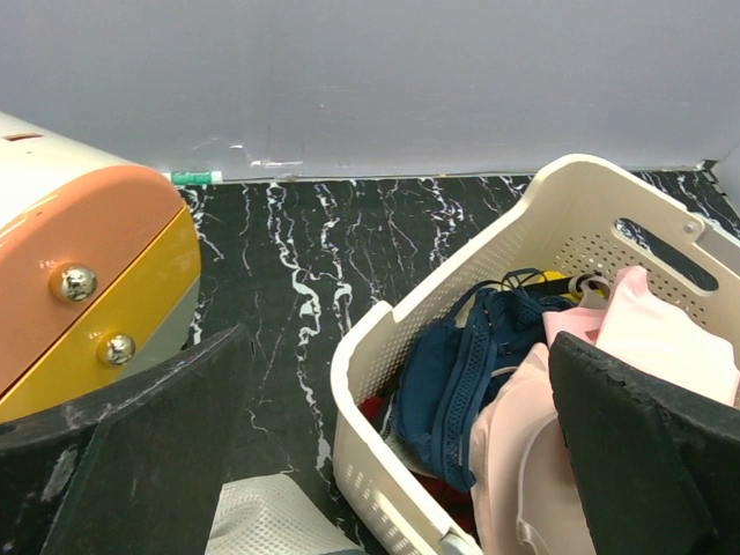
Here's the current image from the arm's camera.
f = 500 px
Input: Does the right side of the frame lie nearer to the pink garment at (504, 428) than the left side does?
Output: yes
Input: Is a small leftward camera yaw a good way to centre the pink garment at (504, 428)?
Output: no
